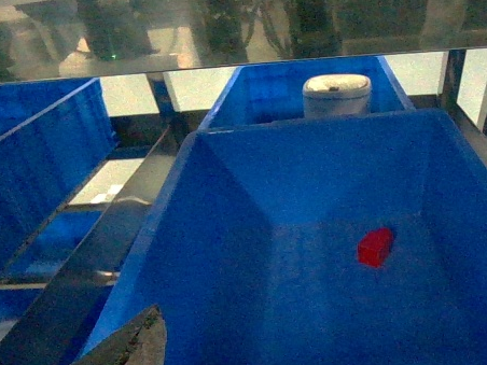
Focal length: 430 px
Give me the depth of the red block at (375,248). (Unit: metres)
Roughly 0.582 metres
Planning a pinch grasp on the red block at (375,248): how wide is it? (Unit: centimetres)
Roughly 4.5 centimetres
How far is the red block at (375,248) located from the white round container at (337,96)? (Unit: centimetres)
Roughly 35.8 centimetres
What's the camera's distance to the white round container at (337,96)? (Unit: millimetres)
Roughly 811 millimetres
